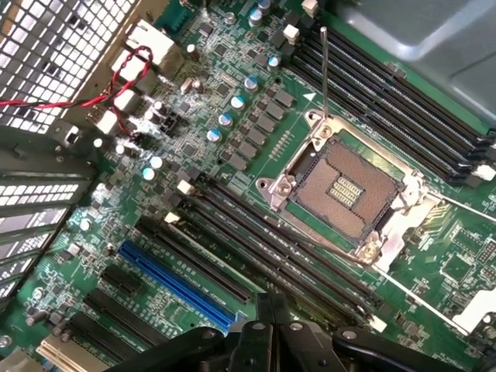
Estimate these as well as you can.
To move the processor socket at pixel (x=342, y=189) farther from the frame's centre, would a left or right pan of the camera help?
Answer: left
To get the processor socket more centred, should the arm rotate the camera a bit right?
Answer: yes
